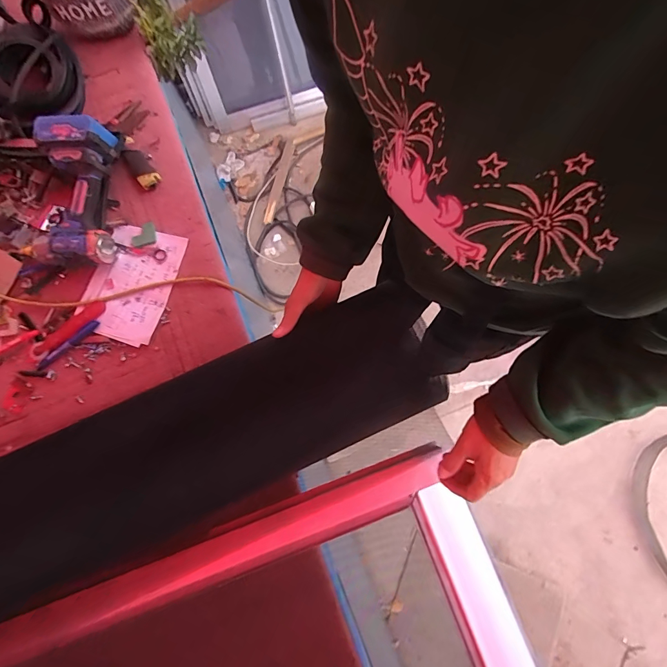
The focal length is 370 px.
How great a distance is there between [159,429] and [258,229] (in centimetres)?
109.6

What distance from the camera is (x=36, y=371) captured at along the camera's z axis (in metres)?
0.657

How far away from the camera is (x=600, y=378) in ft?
1.122

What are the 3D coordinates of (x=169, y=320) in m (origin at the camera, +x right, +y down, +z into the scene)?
(-0.294, -0.024, 0.666)

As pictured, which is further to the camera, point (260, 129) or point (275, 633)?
point (260, 129)

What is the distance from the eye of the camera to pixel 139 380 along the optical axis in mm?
647

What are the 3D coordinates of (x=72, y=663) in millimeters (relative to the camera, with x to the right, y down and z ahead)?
(-406, 513, 579)

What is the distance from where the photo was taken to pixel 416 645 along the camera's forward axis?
1.140 m

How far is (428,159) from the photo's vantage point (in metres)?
0.237

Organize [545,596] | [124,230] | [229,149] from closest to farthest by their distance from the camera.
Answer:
[124,230] → [545,596] → [229,149]

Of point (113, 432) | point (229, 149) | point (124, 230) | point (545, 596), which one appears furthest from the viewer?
point (229, 149)

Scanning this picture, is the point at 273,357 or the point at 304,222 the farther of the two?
the point at 273,357

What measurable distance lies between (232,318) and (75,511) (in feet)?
1.148

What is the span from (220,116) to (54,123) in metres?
1.085

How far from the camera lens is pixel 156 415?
51.6 cm

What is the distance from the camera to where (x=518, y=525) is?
1.246 m

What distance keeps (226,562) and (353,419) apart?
11.15 inches

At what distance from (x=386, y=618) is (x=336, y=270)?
3.890ft

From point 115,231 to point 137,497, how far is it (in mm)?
488

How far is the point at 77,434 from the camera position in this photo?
0.492 m

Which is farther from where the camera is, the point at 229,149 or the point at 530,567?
the point at 229,149

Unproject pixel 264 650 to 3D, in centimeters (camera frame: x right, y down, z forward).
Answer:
(-10.7, 48.7, 57.2)

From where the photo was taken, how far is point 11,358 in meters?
0.663
